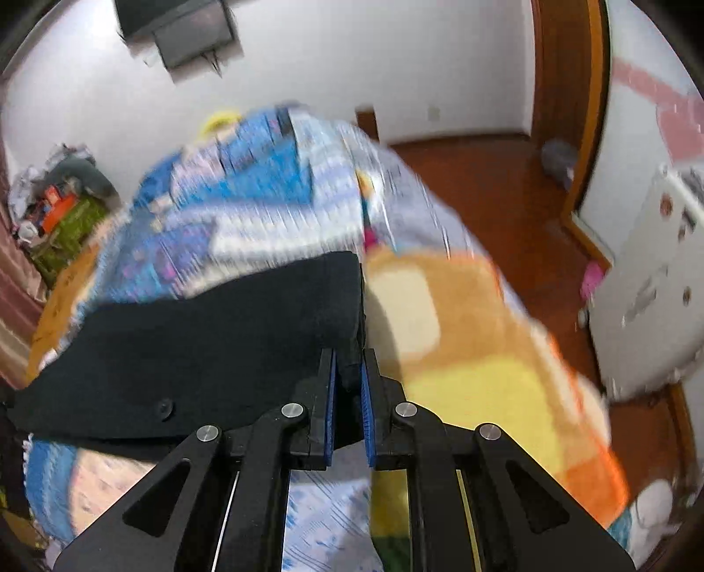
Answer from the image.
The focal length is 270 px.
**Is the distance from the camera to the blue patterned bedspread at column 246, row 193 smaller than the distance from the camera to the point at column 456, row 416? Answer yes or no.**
No.

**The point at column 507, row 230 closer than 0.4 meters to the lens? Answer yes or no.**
No.

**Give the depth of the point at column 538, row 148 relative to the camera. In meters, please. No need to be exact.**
1.44

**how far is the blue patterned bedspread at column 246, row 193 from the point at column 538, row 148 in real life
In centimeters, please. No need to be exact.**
213

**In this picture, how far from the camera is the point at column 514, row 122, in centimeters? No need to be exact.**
148

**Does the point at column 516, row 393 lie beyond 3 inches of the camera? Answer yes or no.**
Yes.

